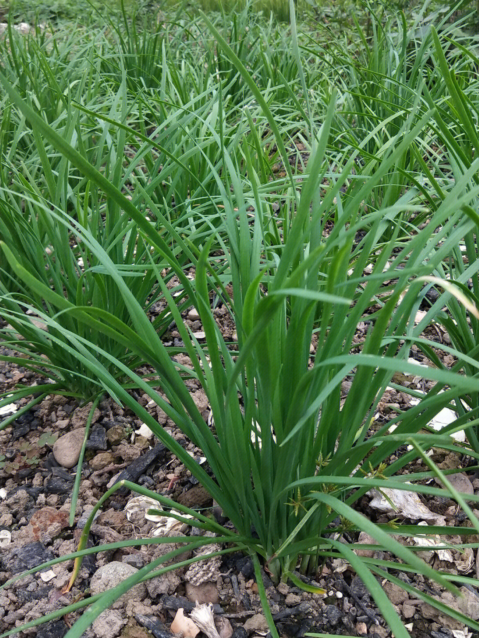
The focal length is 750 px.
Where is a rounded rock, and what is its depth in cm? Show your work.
Location: (115, 579)
Opposite edges: (94, 573), (146, 592)
Size in the image = sqrt((146 - 94)^2 + (592 - 573)^2) = 55 px
Real size ≈ 4.0 cm
Distance from the camera = focal length * real size / size in the image = 750 * 4.0 / 55 = 54.5 cm
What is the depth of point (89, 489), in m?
0.624
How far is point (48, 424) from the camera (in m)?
0.689
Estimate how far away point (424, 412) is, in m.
0.473
